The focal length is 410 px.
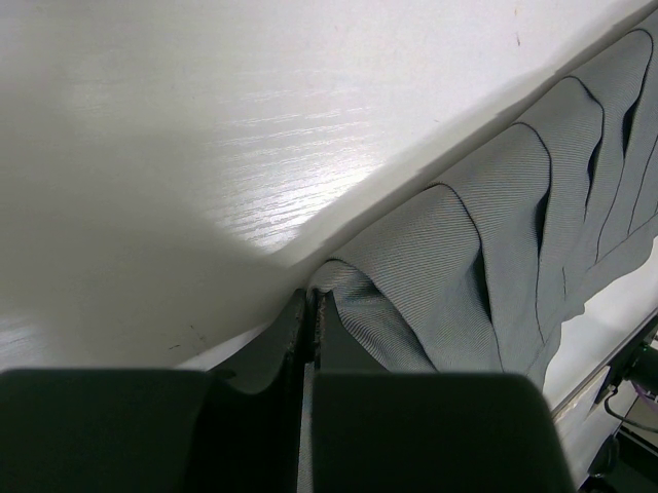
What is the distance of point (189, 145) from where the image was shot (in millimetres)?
106

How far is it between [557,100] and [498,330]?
0.402 ft

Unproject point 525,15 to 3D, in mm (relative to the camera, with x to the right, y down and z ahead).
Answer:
(82, -98, 167)

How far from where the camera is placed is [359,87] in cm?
13.1

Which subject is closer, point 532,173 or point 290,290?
point 290,290

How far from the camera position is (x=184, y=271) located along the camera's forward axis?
0.119 m

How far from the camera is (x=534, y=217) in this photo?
0.681 feet

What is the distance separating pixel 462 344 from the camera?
0.206 metres

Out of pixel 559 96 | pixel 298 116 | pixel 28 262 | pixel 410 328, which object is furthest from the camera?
pixel 559 96

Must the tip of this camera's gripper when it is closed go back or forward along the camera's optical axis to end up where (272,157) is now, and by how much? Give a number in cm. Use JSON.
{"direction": "back", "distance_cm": 2.8}

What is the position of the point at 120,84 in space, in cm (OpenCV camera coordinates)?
(-4.7, -3.8, 9.1)

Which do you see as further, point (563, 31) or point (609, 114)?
point (609, 114)

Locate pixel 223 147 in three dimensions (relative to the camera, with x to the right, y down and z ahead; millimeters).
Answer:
(-29, -28, 111)

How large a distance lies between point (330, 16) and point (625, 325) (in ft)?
1.998

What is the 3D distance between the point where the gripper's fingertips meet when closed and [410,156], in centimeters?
6.6

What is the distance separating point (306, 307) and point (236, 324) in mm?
28

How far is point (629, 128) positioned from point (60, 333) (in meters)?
0.298

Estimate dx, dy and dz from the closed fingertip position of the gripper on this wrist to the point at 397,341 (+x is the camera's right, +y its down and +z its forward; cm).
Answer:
(3.5, 2.2, 2.3)

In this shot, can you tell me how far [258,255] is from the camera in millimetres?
133

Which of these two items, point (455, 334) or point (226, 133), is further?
point (455, 334)

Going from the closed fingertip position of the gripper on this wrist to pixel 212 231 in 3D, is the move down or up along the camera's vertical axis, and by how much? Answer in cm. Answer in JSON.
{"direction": "up", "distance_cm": 2.2}

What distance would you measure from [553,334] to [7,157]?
333 mm

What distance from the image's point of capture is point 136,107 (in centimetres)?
9.5

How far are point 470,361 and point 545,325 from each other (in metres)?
0.098

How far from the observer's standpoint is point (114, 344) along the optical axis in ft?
0.376

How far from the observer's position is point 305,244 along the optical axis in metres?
0.144

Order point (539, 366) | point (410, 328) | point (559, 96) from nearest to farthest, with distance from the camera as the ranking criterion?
1. point (410, 328)
2. point (559, 96)
3. point (539, 366)
